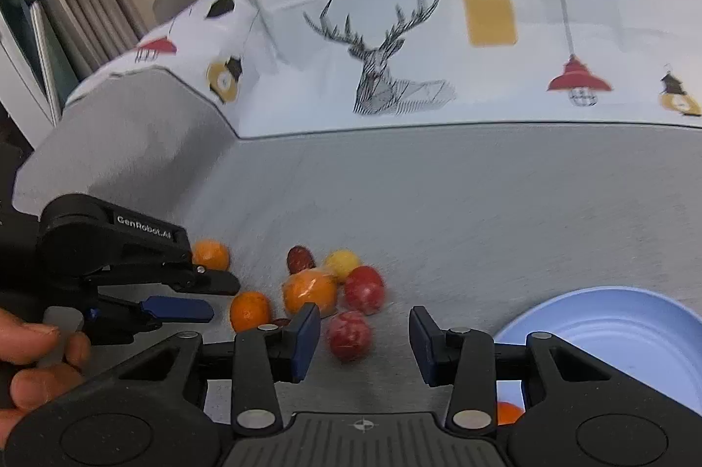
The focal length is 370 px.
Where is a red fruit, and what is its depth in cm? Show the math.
Position in the image: (363, 289)
Endpoints: (364, 266), (364, 314)
Apparent size = 314 − 266 = 48 px
Real size ≈ 3.4 cm
Depth = focal length × real size ÷ apparent size = 370 × 3.4 ÷ 48 = 26.2 cm
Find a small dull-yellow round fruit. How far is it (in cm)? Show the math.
Position in the image: (339, 262)
Endpoints: (331, 273), (352, 252)
Apparent size = √((352 − 331)² + (273 − 252)²) = 30 px
Real size ≈ 2.2 cm
Depth = focal length × real size ÷ apparent size = 370 × 2.2 ÷ 30 = 27.1 cm
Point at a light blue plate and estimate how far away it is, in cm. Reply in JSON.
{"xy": [644, 333], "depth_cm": 17.9}
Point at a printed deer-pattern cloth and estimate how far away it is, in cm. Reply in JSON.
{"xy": [497, 14], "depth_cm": 37.9}
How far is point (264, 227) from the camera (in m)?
0.349
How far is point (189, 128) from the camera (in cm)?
36.9
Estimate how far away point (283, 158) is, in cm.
40.9
